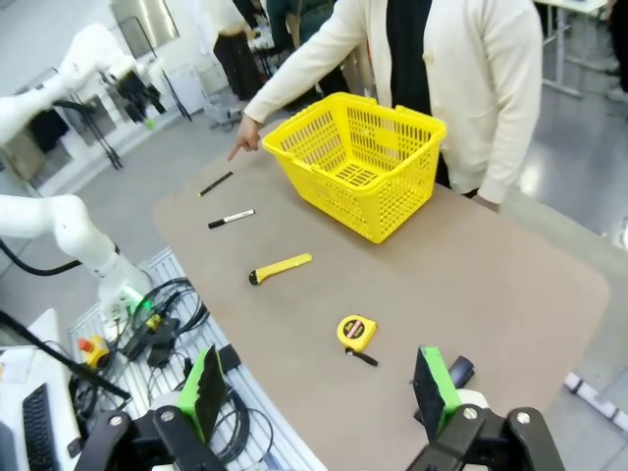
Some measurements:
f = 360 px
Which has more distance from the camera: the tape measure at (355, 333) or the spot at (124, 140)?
I think the spot at (124, 140).
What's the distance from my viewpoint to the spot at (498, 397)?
That's 47 cm.
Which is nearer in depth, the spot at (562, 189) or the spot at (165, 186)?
The spot at (562, 189), I think.
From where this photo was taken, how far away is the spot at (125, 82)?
The spot at (125, 82) sits about 72 cm away.
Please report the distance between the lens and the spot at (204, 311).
93 cm from the camera.
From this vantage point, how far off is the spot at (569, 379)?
Roughly 114 cm.
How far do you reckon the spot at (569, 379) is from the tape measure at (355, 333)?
Straight line: 121 cm.
